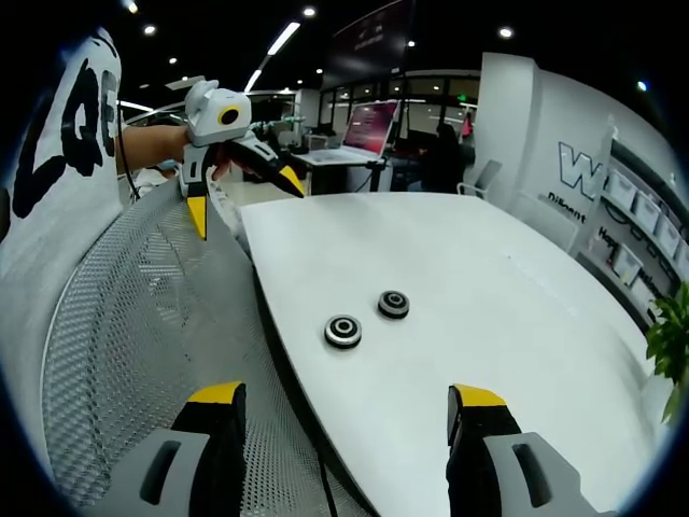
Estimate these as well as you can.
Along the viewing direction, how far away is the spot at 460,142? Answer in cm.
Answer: Roughly 188.9 cm.
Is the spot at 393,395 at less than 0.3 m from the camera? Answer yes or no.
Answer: Yes.
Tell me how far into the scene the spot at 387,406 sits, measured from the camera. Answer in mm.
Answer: The depth is 197 mm.
